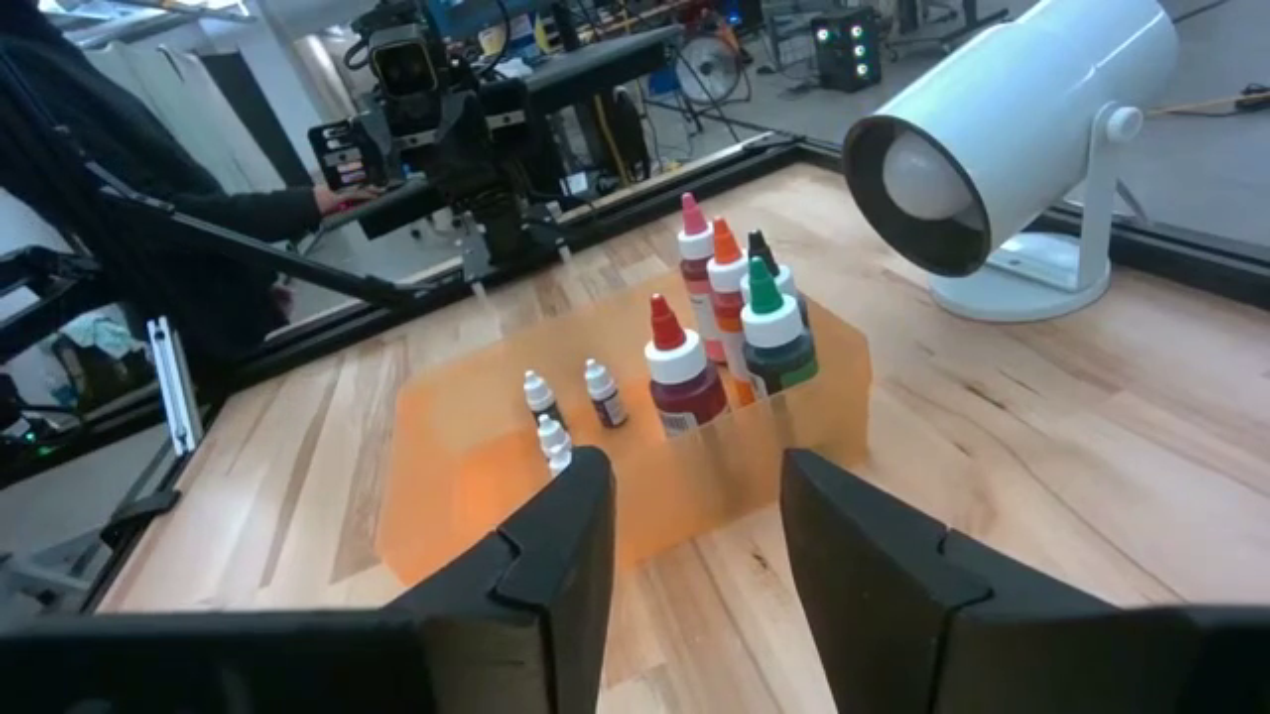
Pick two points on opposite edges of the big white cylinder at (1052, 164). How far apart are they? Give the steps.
Actual span ≈ 14.1 cm
Edges: (964, 43), (1109, 242)
Span in the image = √((1109 - 964)² + (242 - 43)²) = 246 px
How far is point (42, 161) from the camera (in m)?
0.585
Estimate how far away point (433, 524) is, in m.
0.359
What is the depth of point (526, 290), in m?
0.707
